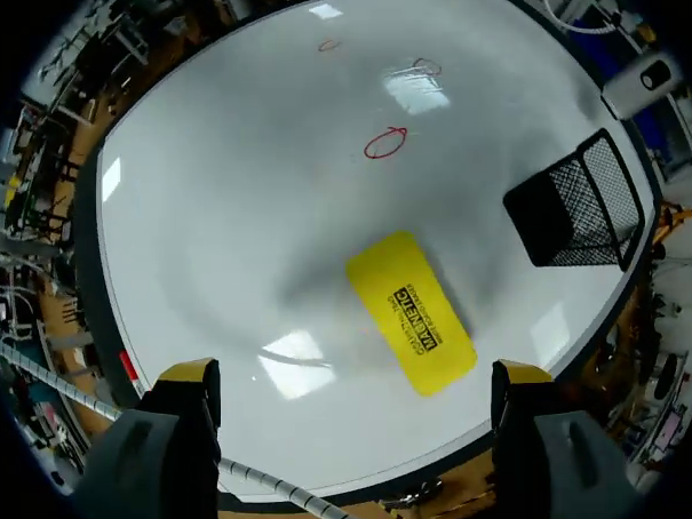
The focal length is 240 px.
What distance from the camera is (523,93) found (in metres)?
0.175

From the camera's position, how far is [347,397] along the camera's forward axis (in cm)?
16.9

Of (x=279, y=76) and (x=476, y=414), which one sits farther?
(x=279, y=76)

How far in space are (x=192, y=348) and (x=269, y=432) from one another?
0.341 ft

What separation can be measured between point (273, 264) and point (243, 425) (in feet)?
0.518

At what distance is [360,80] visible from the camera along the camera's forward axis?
0.607ft

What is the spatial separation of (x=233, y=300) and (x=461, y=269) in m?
0.181

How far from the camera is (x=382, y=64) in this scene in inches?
7.30

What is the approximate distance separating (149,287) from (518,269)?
0.349m

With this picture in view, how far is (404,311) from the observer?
145mm

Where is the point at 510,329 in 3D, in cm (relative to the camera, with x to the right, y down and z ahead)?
(13.9, 6.0, 16.3)

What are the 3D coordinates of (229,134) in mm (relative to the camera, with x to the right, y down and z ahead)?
(-113, -119, 189)

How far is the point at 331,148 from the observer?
18.2cm

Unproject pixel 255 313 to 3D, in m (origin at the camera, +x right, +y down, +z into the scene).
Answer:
(-0.071, 0.042, 0.177)

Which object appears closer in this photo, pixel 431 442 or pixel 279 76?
pixel 431 442

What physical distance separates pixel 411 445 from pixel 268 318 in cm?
16.8

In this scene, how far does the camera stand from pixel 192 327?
0.180 m

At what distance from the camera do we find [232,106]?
0.628 feet

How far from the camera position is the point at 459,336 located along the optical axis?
0.141 meters

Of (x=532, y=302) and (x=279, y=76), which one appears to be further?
(x=279, y=76)
